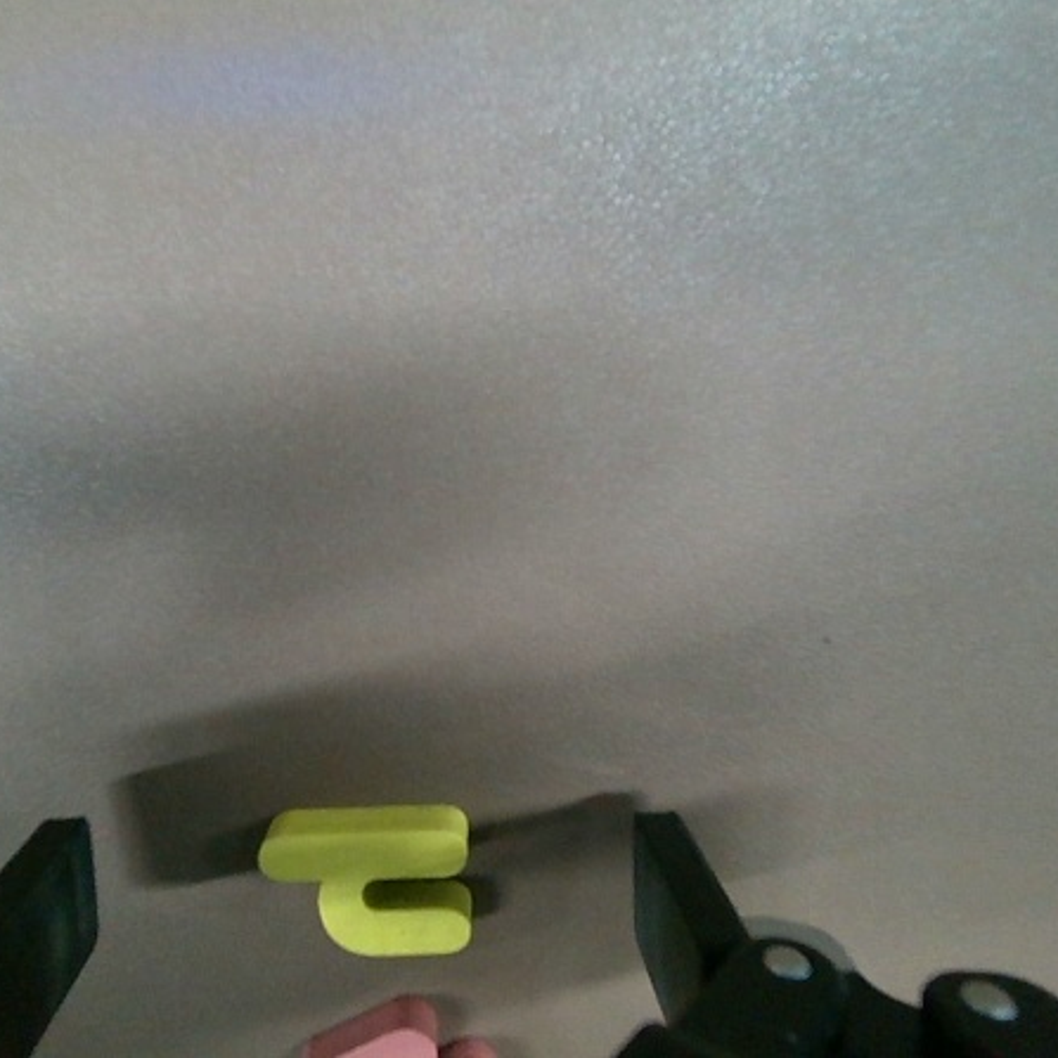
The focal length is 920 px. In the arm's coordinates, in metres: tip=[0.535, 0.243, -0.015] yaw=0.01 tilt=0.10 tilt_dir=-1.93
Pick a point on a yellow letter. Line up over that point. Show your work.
Yellow letter: pixel (372, 874)
Spot straight below the gripper: (365, 826)
Error right in the image: about 0.003 m
Error up in the image: about 0.001 m
Image right, in the arm's axes = (cos(yaw), sin(yaw)) = (cos(0.01), sin(0.01)) = (1.000, 0.010)
Image up, in the arm's axes = (-sin(yaw), cos(yaw)) = (-0.010, 1.000)
Move = error right * image right + error up * image up = 0.003 * (1.000, 0.010) + 0.001 * (-0.010, 1.000) = (0.003, 0.001) m
Goal = tip + move = (0.535, 0.243) + (0.003, 0.001) = (0.538, 0.244) m
Length of the move = sqrt(0.003^2 + 0.001^2) = 0.003 m
Lined up before the move (within 0.02 m)? 0.003 < 0.02, so yes
